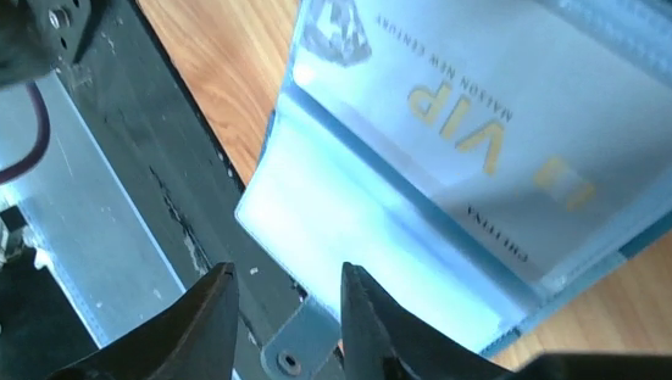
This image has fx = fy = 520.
From the camera's viewpoint, the farther of point (644,236) and point (667,365) is point (644,236).
Depth-wise, of point (144,214) and point (138,144), the nearer is point (138,144).
Point (404,137) is at a depth of 13.5 cm.
The camera sees point (271,140) at a depth of 17.5 cm.
Point (440,323) lies at roughly 15.7 cm from the camera.
